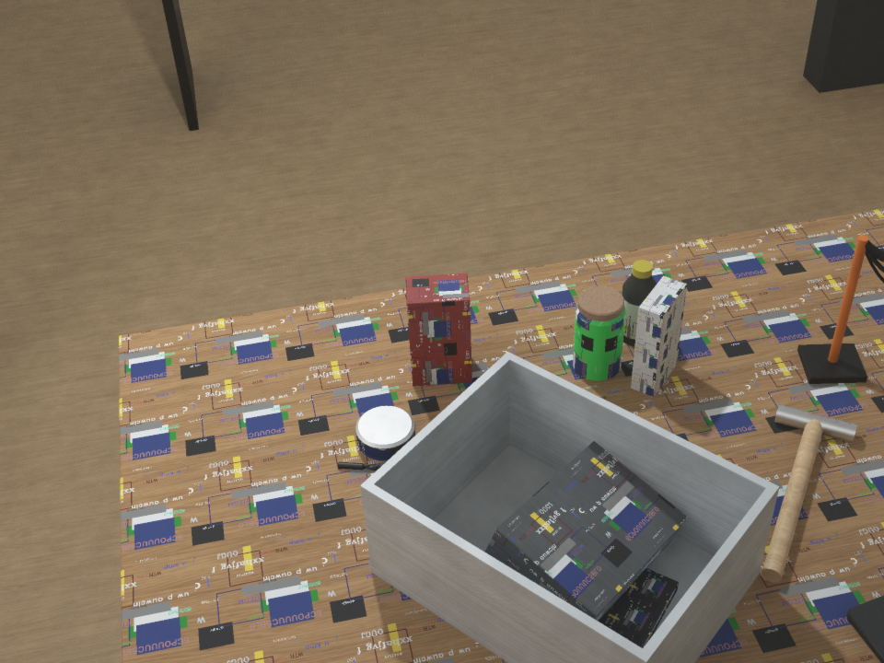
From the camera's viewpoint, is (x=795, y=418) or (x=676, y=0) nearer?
(x=795, y=418)

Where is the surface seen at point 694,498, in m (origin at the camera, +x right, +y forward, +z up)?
(0.320, 1.461, -0.212)

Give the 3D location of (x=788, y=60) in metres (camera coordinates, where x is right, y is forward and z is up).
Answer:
(1.211, 4.026, 0.948)

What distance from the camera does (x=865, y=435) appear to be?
1.654m

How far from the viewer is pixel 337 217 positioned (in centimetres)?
341.7

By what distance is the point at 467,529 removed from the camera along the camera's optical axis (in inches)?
60.97

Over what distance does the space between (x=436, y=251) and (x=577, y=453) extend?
5.781 feet

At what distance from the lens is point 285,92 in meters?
3.989

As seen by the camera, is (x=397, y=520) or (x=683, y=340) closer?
(x=397, y=520)

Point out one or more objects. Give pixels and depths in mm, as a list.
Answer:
- can (384, 432): 1645 mm

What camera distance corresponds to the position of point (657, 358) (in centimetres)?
167.6

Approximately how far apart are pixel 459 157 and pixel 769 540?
2303 mm

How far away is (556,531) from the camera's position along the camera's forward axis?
140.7 cm

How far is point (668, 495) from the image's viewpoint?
4.893 ft

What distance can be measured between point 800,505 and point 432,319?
0.570 metres

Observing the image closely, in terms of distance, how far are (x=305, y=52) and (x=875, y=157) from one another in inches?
79.05

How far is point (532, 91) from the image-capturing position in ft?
12.895
